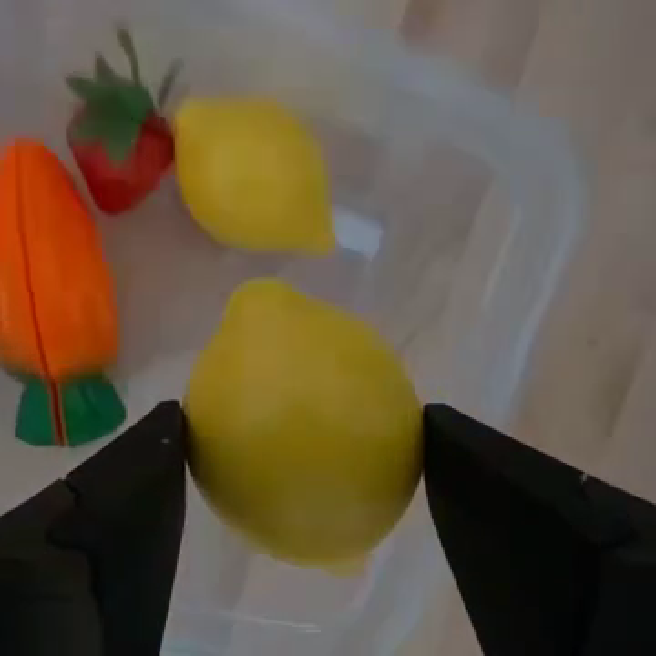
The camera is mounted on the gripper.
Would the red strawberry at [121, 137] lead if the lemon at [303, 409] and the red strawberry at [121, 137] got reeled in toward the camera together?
no

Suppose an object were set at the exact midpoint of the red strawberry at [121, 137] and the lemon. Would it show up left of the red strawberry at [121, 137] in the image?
no

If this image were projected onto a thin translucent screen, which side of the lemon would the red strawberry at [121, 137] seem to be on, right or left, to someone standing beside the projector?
left

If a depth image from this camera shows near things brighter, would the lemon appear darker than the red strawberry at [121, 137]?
no

